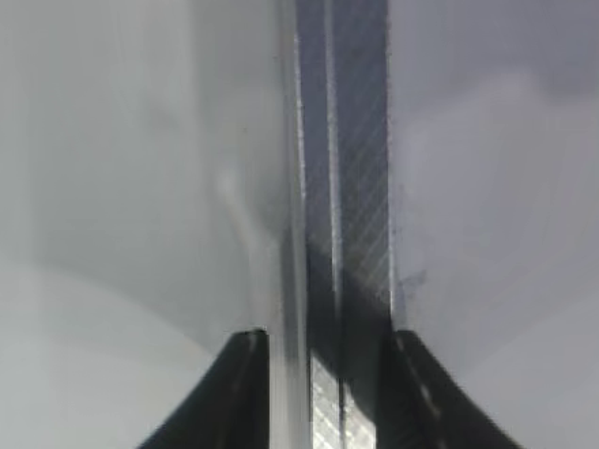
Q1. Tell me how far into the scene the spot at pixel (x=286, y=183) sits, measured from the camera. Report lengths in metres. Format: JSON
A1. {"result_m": 0.130}

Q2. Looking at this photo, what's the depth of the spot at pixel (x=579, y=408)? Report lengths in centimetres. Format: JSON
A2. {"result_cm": 14.2}

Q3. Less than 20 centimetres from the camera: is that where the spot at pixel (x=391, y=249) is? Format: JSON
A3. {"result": true}

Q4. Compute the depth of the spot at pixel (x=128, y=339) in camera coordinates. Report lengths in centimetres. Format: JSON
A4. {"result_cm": 13.6}

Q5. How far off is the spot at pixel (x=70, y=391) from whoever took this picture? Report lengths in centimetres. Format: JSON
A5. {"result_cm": 13.7}

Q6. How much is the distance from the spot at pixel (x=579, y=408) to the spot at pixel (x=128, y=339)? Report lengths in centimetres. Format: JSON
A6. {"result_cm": 9.5}

